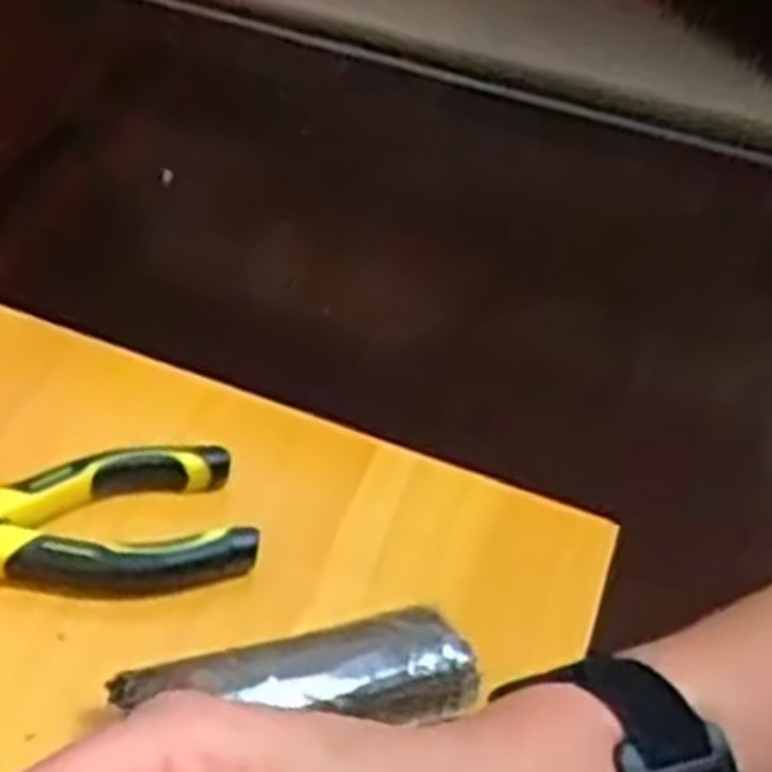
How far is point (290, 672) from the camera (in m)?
0.377
